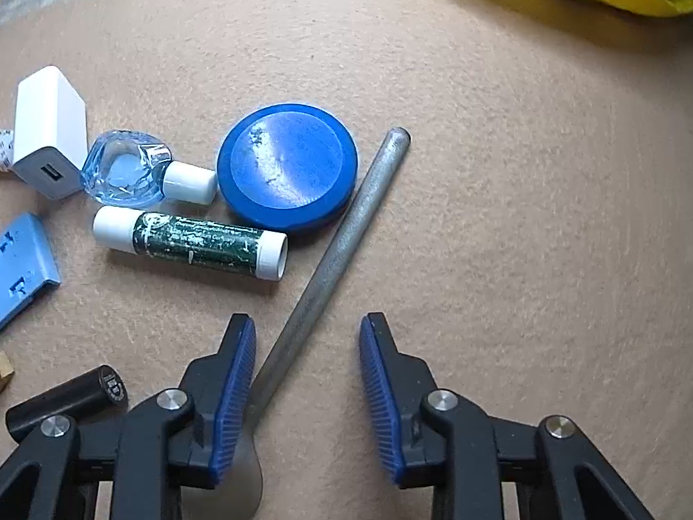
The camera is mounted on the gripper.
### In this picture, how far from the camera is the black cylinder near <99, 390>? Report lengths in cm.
It's 10.8 cm away.

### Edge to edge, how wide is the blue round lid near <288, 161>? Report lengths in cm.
It measures about 4.9 cm.

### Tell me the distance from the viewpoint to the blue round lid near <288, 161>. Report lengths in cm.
The camera is 13.6 cm from the blue round lid near <288, 161>.

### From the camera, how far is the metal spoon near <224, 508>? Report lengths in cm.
I'd say 10.2 cm.

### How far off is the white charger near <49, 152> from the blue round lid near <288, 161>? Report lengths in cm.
Best guess: 9.2 cm.

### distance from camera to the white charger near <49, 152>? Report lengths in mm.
I'd say 125 mm.

